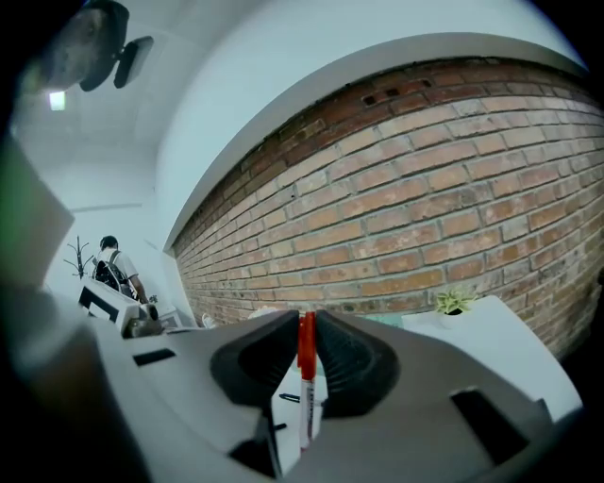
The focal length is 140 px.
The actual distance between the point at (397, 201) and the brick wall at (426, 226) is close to 10 centimetres.
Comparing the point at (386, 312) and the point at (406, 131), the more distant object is the point at (386, 312).
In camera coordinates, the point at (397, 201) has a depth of 32 centimetres.
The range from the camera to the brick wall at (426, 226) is 29 centimetres.
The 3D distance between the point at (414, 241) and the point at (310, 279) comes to 34 centimetres.
